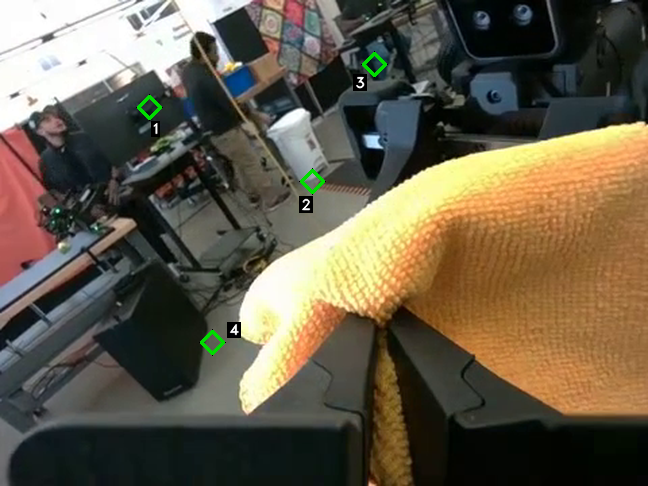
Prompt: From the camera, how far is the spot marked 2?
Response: 14.3 feet

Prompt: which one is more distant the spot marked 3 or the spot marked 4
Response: the spot marked 3

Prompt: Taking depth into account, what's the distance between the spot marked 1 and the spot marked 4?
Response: 5.7 feet

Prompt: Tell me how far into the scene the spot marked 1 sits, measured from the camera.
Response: 10.4 feet

